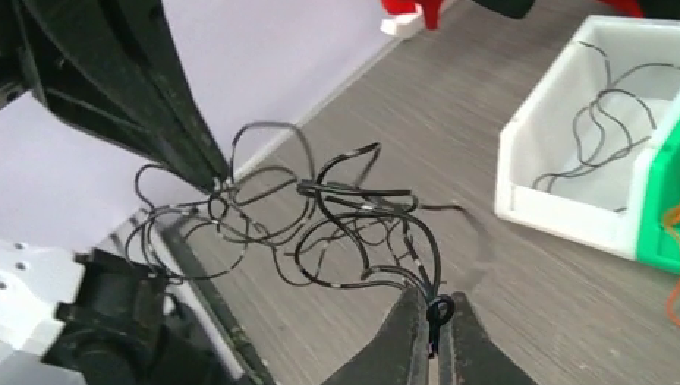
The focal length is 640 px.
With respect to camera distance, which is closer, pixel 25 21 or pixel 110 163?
pixel 25 21

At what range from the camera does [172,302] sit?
0.661 m

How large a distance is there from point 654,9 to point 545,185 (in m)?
0.205

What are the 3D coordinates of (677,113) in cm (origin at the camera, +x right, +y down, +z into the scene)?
(22.4, -5.4, 39.3)

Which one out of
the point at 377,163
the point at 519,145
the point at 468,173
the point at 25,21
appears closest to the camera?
the point at 25,21

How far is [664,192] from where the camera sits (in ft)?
1.235

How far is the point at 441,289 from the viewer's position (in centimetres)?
50.4

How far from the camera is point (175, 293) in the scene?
68.3cm

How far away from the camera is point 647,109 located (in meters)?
0.503

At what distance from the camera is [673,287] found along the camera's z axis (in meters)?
0.398

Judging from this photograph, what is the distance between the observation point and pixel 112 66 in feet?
0.878

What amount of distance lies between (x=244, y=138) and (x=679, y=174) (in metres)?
0.575

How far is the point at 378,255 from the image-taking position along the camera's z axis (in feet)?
1.865

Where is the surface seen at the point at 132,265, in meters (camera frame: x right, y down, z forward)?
(-0.154, 0.056, 0.509)

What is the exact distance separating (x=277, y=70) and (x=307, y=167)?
0.178 meters

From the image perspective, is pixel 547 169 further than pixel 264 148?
No

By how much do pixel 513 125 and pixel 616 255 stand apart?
0.124 metres

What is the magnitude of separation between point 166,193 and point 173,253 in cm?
12.2

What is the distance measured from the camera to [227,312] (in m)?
0.625

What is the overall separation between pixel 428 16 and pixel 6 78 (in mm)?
420

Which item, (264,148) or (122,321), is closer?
(122,321)

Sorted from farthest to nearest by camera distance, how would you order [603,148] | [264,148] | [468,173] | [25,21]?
[264,148] > [468,173] > [603,148] > [25,21]

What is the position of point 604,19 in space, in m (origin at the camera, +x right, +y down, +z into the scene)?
(0.214, -0.141, 0.493)
